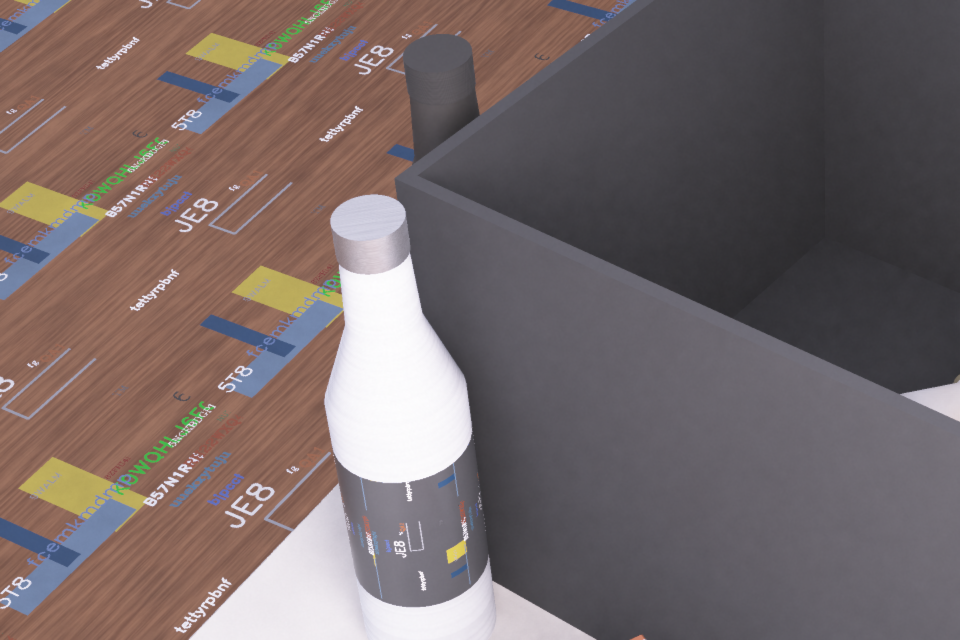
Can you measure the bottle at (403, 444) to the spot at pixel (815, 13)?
34.3 cm
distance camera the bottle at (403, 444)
99.8 cm
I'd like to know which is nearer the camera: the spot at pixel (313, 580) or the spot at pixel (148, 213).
the spot at pixel (313, 580)
